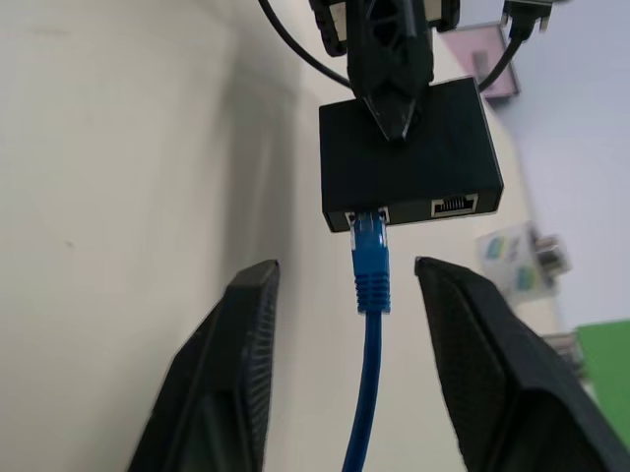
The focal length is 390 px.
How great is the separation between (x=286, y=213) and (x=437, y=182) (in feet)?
0.36

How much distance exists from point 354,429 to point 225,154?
146 millimetres

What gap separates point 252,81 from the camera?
0.24m

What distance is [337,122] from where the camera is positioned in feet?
0.47

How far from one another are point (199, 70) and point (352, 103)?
0.351 feet

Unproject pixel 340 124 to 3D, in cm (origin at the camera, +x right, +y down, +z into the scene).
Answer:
(1.1, -4.1, 14.2)

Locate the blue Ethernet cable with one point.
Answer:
(371, 294)

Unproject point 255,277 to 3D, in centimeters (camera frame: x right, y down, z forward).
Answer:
(-1.2, 0.9, 8.4)

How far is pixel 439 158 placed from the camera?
12.9 cm

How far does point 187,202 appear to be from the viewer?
0.17 meters

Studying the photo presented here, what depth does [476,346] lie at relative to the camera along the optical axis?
6.6 centimetres

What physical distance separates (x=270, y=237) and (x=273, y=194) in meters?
0.03

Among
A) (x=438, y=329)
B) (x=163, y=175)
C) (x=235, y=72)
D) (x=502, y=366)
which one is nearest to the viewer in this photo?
(x=502, y=366)

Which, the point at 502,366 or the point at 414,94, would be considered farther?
the point at 414,94

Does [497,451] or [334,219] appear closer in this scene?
[497,451]

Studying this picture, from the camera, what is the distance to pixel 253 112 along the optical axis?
0.23 meters

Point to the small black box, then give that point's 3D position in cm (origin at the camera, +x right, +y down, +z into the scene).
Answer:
(408,152), at (3.3, -2.8, 13.2)

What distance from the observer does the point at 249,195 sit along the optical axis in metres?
0.20

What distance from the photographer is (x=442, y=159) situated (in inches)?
5.08
